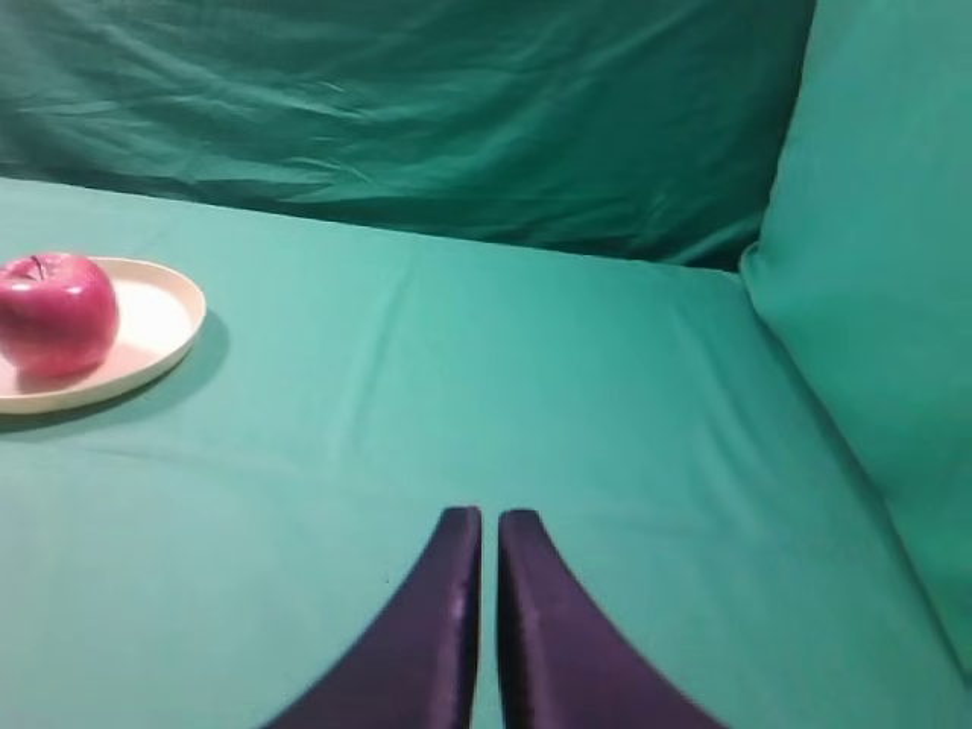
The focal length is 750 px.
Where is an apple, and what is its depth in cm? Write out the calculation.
Pixel: (58, 304)
Endpoints: (59, 252), (59, 375)
Apparent size = 375 - 252 = 123 px
Physical size: about 7.8 cm
Depth = focal length * physical size / apparent size = 750 * 7.8 / 123 = 47.6 cm
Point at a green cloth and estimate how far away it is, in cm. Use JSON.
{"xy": [858, 269], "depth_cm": 48.4}
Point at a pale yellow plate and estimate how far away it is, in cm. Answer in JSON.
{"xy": [160, 304], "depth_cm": 56.8}
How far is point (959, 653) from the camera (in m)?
0.360
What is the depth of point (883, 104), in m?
0.482
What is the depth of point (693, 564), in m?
0.402
